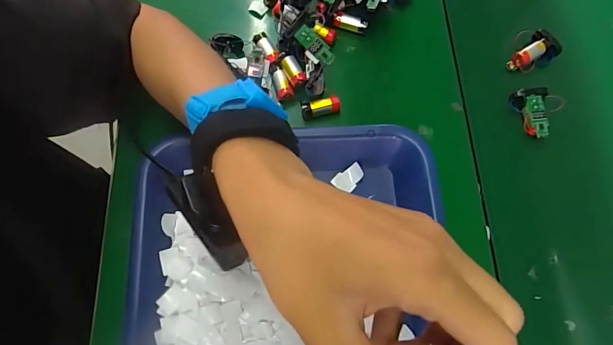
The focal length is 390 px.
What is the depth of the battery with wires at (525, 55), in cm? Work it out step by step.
Endpoints: (506, 68), (546, 44)
Real size ≈ 4.7 cm
Size in pixels = √((546 − 506)² + (68 − 44)²) = 47 px
Distance = focal length × real size ÷ size in pixels = 390 × 4.7 ÷ 47 = 39.0 cm
